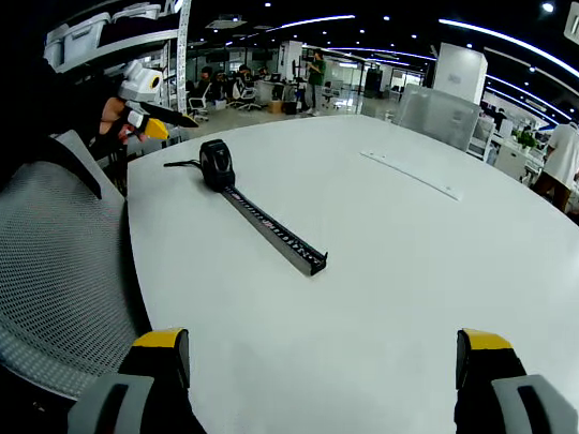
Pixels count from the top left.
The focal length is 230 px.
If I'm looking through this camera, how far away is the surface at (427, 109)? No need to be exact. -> Depth: 0.96 meters.
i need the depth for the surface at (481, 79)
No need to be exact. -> Around 2.98 meters.
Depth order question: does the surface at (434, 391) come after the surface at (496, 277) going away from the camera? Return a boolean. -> false
